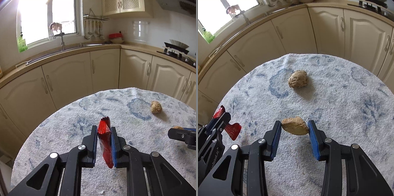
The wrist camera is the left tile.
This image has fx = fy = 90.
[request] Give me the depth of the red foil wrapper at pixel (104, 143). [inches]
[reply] ~3.7 inches
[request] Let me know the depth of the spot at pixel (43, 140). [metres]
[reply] ~0.145 metres
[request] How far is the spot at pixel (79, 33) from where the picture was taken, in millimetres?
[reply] ~1175 millimetres
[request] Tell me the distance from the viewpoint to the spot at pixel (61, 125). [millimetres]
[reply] ~176 millimetres
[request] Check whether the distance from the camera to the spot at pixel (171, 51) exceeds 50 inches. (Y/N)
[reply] N
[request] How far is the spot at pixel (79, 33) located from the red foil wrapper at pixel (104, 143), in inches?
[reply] ~60.6 inches
